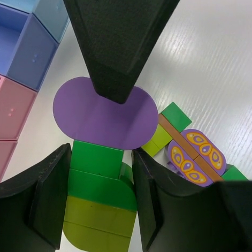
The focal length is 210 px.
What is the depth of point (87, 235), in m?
0.133
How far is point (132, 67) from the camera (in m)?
0.073
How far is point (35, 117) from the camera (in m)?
0.294
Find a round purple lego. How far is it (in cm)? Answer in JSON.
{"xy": [104, 114], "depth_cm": 12.2}
